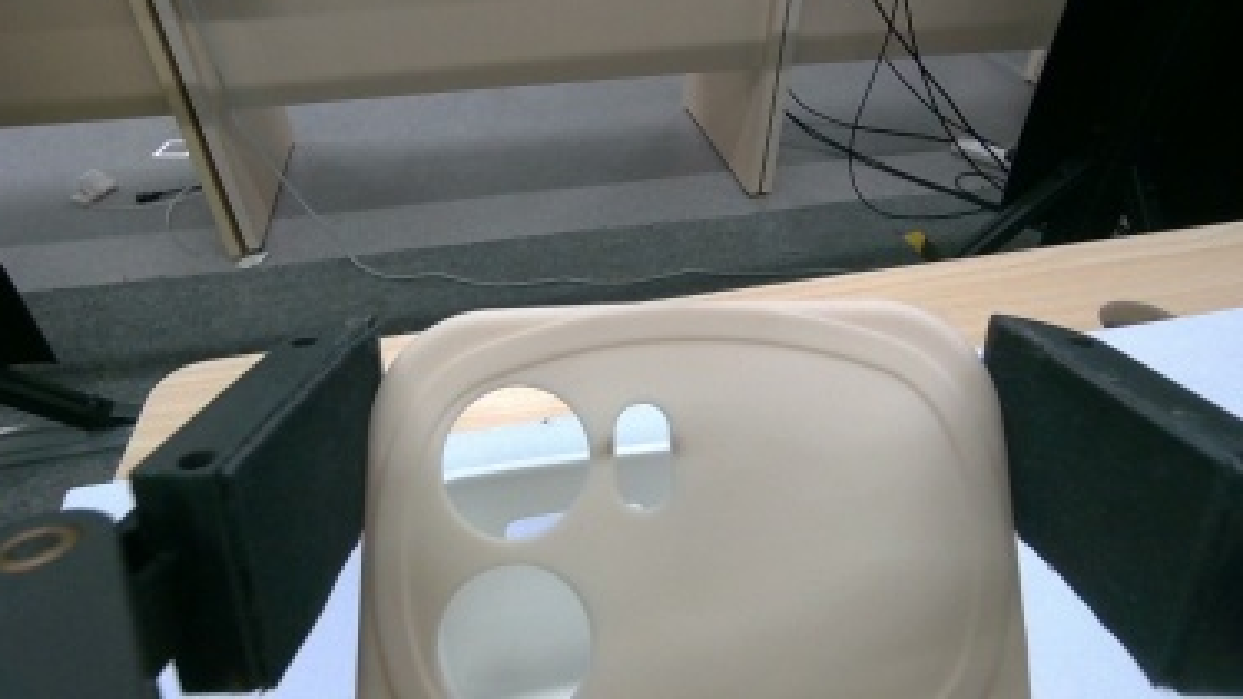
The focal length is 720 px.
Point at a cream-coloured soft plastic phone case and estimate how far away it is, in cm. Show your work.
Location: (813, 578)
Endpoints: (369, 500), (1006, 500)
Apparent size = 1006 - 369 = 637 px
Physical size ≈ 7.7 cm
Distance = focal length · physical size / apparent size = 720 · 7.7 / 637 = 8.7 cm
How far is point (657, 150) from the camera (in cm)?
199.1
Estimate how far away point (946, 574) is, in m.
0.085
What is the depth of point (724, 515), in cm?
8.7
